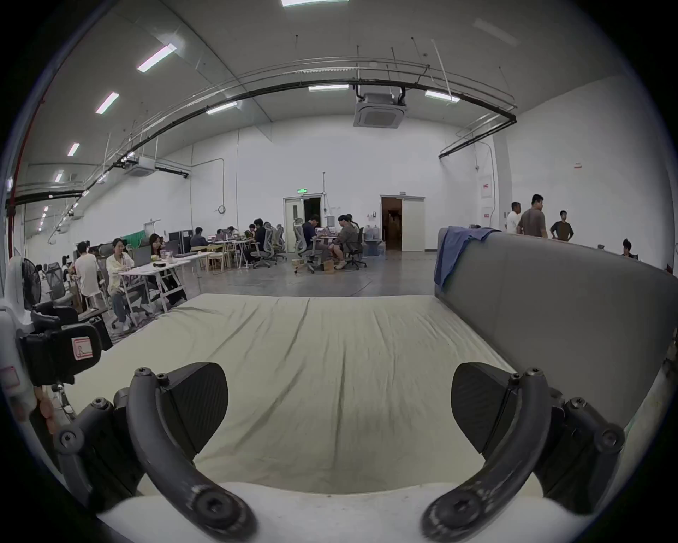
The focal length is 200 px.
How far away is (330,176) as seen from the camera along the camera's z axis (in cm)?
673.4

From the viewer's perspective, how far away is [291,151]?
21.378ft

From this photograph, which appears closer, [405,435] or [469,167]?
[405,435]

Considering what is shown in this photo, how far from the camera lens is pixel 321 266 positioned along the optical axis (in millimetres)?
4542

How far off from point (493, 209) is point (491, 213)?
22.0 cm

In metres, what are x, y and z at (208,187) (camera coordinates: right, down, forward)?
(-5.506, -3.566, 6.834)

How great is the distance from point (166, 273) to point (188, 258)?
1.346 feet

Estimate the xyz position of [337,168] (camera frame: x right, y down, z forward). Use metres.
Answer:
(-0.047, -3.730, 6.651)

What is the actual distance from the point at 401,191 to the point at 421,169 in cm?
120.8

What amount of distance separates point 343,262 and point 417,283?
170.3cm

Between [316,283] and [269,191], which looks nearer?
[316,283]

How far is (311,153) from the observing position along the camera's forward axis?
21.424 ft

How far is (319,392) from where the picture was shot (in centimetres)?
58.7

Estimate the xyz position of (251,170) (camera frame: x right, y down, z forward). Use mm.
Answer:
(-3412, -3916, 6704)

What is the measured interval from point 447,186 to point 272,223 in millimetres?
6894

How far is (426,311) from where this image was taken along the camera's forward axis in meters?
1.150

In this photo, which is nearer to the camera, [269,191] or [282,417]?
[282,417]

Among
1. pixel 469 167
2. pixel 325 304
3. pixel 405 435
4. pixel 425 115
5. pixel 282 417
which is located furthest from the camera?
pixel 469 167

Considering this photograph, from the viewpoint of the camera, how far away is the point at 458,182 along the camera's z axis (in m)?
6.496

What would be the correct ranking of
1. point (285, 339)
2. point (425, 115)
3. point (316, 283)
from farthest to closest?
point (425, 115)
point (316, 283)
point (285, 339)

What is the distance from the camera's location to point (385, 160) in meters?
6.501

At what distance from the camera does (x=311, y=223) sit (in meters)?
4.270

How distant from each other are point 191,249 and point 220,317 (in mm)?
4877
